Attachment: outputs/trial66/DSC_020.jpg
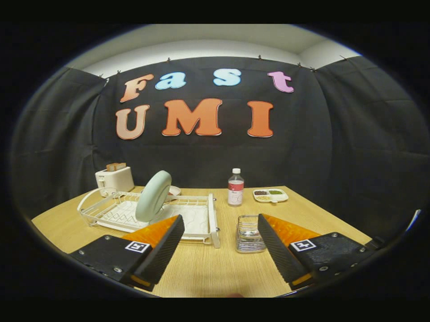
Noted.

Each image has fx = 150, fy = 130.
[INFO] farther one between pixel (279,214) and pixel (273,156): pixel (273,156)
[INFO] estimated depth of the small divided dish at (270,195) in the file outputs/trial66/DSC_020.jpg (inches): 24
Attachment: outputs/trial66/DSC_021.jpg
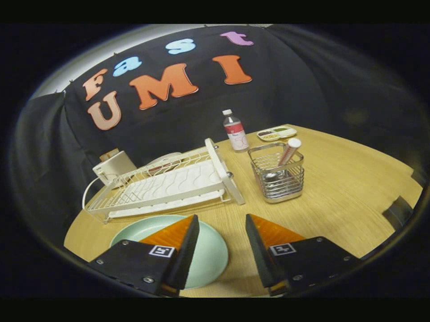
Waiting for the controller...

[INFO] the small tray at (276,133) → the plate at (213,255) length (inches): 22
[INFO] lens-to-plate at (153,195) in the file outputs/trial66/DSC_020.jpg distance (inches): 12
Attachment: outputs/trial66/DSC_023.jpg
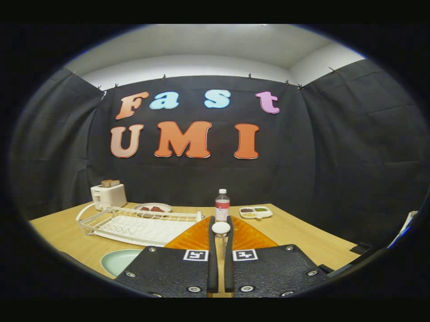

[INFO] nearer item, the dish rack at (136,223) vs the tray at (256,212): dish rack
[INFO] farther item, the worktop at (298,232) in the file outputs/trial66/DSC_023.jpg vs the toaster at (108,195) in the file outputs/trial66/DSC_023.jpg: toaster
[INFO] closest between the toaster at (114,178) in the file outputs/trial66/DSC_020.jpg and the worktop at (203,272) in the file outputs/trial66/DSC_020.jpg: worktop
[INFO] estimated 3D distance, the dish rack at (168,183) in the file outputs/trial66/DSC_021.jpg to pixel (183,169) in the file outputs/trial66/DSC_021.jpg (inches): 3
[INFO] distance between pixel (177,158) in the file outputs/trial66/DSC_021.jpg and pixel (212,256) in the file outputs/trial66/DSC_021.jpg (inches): 15
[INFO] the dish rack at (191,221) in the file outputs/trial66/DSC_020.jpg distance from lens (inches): 16
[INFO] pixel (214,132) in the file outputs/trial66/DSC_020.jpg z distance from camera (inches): 31
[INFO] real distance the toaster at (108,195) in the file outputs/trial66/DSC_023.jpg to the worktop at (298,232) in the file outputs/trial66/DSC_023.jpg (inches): 32
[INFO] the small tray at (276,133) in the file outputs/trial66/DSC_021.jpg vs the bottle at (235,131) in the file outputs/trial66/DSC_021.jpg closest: bottle
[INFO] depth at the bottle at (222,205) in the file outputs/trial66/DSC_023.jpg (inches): 22
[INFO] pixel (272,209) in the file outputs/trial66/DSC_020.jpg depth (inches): 20
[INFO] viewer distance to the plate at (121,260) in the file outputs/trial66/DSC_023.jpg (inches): 9
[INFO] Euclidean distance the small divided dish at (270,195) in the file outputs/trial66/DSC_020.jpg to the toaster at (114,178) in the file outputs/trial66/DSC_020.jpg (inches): 28
